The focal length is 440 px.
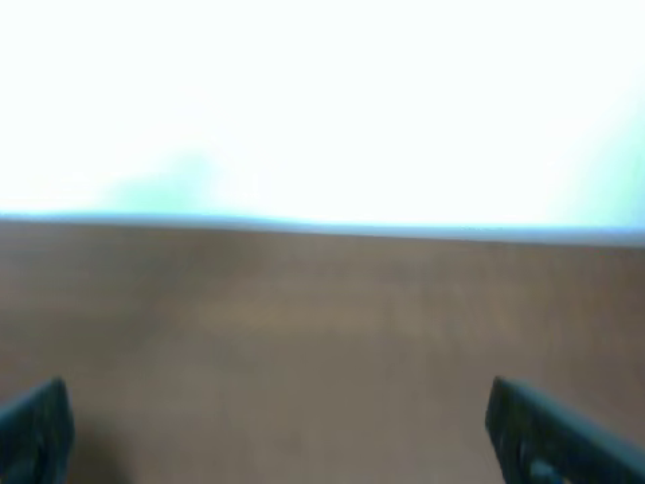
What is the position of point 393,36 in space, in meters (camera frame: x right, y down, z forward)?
(0.059, -0.174, 0.376)

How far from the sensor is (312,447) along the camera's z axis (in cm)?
40.8

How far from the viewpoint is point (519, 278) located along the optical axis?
0.516m

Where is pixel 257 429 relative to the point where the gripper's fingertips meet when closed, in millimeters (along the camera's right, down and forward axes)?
(-55, 147, 323)

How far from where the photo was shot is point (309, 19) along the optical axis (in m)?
0.368

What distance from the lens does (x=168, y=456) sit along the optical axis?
0.402 meters

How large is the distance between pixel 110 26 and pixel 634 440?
59.7cm

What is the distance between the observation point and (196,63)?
40.2 cm

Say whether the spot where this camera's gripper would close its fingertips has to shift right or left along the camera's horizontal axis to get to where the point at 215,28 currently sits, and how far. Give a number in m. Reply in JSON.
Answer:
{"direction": "left", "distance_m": 0.086}

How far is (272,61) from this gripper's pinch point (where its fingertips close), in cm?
36.5

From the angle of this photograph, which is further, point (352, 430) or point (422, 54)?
point (352, 430)

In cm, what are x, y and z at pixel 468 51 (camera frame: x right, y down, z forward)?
(12.4, -16.3, 38.3)

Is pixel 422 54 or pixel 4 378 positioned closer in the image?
pixel 422 54

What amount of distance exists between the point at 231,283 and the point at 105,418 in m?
0.197

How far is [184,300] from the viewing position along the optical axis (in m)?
0.508

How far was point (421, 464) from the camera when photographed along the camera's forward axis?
0.398 metres

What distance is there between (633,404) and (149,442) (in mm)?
458

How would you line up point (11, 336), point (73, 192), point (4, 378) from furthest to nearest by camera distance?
1. point (73, 192)
2. point (11, 336)
3. point (4, 378)

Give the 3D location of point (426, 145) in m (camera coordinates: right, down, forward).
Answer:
(0.106, -0.099, 0.461)

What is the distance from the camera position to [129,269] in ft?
1.765

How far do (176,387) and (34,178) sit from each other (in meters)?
0.342

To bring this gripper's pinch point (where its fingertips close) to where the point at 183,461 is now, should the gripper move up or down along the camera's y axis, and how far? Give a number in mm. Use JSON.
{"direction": "down", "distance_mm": 173}

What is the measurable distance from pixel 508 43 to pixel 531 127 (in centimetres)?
9.3

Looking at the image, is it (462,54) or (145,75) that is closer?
(462,54)

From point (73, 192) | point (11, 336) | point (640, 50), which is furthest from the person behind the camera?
point (73, 192)

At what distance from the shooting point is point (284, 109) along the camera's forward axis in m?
0.437

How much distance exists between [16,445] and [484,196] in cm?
50.5
